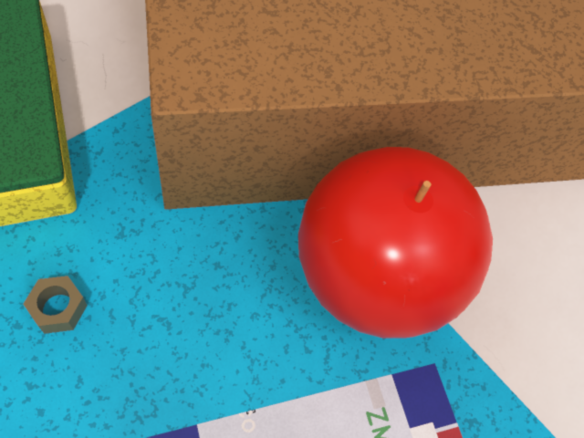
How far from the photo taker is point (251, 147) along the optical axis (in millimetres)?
243

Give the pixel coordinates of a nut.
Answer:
[46,293]

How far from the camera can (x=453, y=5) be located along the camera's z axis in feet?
0.84

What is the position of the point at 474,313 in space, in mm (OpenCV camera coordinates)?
(79, 41, 272)

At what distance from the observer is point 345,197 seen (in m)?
0.22

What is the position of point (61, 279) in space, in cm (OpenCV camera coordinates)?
(-9.1, 2.4, 24.7)

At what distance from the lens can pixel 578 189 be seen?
1.014ft

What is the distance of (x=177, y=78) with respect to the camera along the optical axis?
22.4 centimetres

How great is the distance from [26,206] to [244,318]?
0.10 metres

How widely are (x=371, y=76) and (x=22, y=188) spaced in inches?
5.57

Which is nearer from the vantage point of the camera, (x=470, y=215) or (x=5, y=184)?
(x=470, y=215)

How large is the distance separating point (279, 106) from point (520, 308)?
142 mm

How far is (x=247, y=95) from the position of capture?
8.83 inches

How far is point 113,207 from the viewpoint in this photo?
0.904 feet

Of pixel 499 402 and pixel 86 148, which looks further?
pixel 86 148

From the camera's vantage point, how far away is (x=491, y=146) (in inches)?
10.58

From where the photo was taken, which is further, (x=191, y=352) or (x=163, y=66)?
(x=191, y=352)

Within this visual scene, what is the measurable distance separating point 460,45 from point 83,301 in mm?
180
